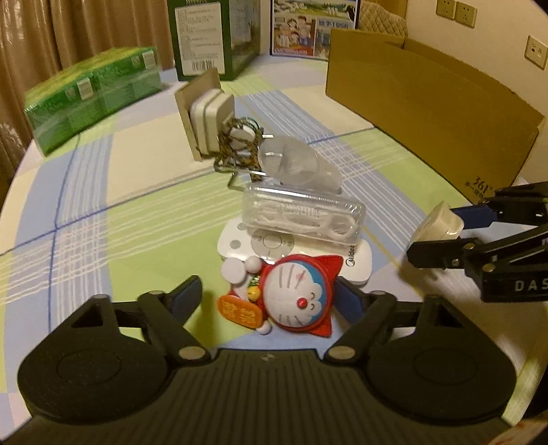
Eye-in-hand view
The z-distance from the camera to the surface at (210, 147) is 0.265 m.
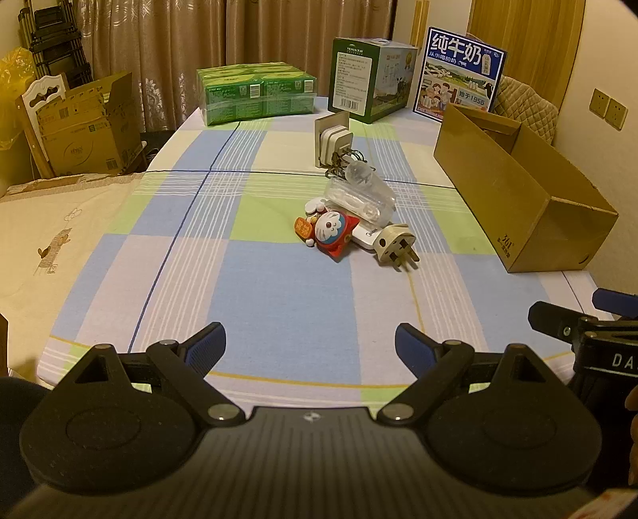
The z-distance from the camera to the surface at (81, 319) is 0.251 m.
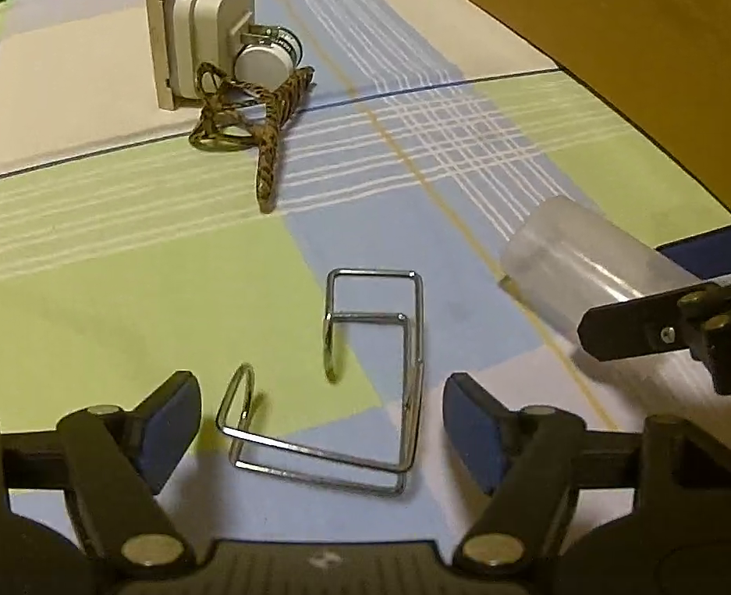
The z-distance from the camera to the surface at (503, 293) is 0.227 m.
